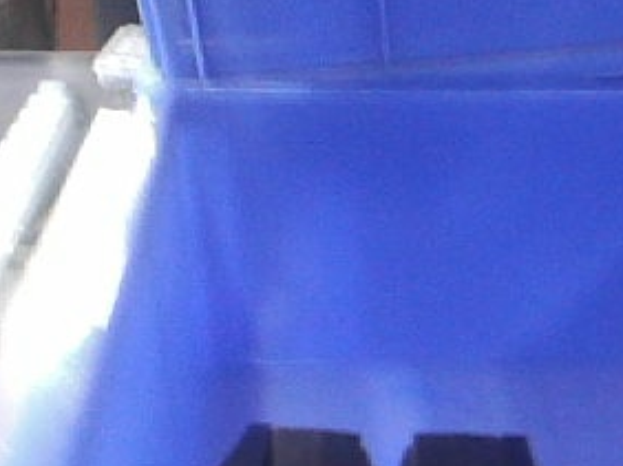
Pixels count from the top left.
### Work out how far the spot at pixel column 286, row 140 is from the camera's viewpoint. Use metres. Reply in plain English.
Maybe 0.576 m.

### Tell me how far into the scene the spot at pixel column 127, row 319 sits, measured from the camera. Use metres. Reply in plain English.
The camera is 0.404 m from the spot at pixel column 127, row 319.

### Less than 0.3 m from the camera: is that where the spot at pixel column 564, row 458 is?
No.

